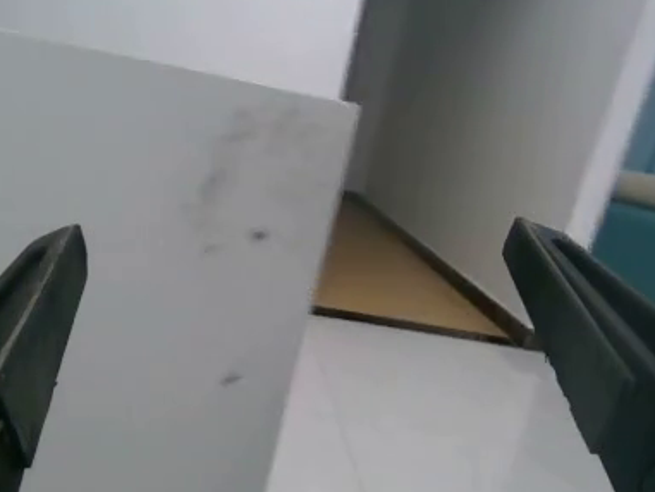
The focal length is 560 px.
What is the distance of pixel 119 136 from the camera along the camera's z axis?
34.2cm

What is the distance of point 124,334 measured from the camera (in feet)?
1.24

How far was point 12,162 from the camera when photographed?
0.32 metres

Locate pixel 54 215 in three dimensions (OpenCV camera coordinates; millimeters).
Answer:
(-174, -20, 338)

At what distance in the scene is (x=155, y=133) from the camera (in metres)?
0.35

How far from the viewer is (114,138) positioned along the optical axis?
0.34m

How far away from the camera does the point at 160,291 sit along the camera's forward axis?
0.38m

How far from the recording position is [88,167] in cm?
33.8

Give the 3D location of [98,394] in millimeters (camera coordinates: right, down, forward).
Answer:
(-164, 106, 380)

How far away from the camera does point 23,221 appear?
330 millimetres

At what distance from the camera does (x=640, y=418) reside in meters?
0.09

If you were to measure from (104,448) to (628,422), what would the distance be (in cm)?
39.5

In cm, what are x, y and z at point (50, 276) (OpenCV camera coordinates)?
(-5.2, 0.6, 9.9)
